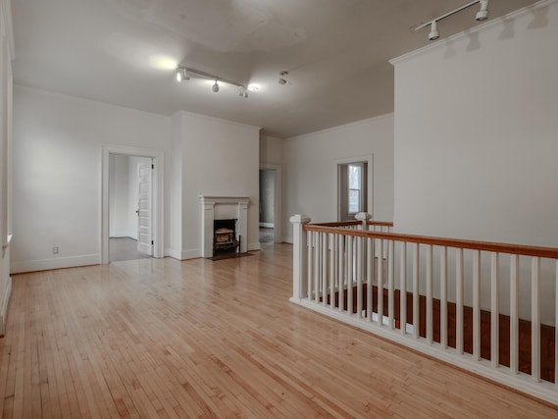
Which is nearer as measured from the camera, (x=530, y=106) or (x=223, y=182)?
(x=530, y=106)

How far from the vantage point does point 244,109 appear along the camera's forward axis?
542 cm

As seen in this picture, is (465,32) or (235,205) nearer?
(465,32)

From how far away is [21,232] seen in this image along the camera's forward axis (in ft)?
15.0

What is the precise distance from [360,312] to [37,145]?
526 cm

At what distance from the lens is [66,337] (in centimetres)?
250

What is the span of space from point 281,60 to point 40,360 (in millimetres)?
3607

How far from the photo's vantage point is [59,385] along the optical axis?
6.07 feet

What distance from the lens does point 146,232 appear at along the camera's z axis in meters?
6.33

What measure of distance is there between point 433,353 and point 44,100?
240 inches

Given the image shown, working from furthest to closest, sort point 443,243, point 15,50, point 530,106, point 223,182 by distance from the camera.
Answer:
point 223,182 > point 15,50 > point 530,106 > point 443,243

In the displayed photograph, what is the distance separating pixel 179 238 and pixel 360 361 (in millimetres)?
4364

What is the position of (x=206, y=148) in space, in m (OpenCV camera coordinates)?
(-1.43, -1.21, 5.87)

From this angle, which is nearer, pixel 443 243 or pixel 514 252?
pixel 514 252

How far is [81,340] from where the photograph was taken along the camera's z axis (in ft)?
8.02

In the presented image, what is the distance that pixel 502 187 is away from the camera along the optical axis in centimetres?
269

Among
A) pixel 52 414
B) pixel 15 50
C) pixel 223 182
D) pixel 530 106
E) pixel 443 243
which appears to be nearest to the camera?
pixel 52 414

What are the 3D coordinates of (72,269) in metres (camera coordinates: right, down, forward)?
(-3.34, 0.97, 4.87)

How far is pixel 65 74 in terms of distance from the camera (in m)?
4.04

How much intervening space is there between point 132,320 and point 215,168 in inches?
146

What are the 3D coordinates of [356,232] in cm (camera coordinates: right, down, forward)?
(73, 21, 271)

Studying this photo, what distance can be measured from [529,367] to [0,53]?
5119 mm

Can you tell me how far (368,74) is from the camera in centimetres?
385
